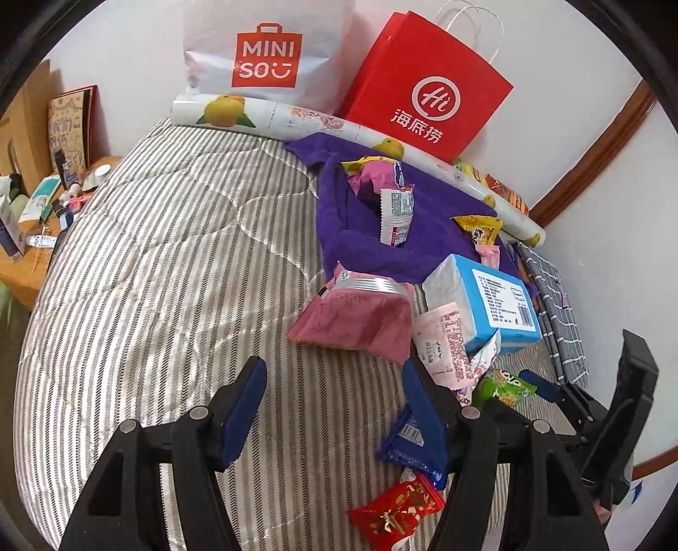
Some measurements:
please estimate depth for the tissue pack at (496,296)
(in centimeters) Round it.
Roughly 23 centimeters from the viewpoint.
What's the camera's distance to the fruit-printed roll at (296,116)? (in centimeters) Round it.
Maybe 29 centimeters.
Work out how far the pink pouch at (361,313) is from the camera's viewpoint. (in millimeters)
About 180 millimeters.
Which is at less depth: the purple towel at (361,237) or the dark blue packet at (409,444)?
That's the dark blue packet.
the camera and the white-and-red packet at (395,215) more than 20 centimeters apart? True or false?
true
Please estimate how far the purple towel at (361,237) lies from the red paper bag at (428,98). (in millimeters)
I get 306 millimeters.
